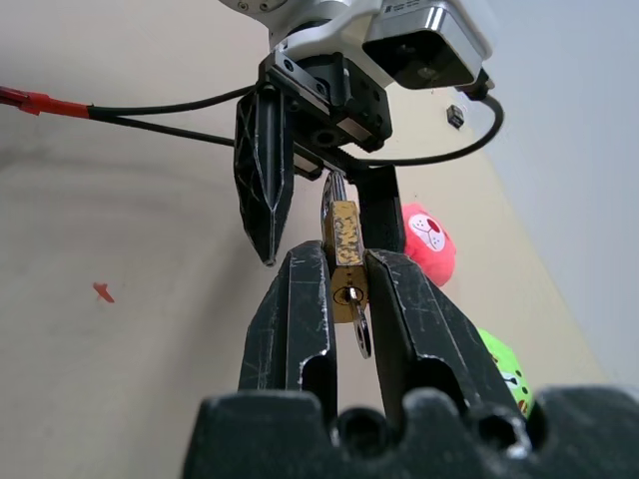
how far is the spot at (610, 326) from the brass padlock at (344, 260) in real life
56.7 cm
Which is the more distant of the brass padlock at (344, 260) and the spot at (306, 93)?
the spot at (306, 93)
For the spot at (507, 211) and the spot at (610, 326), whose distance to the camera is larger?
the spot at (507, 211)
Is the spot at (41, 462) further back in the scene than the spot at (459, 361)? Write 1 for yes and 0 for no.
1
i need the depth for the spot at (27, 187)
23.6 cm
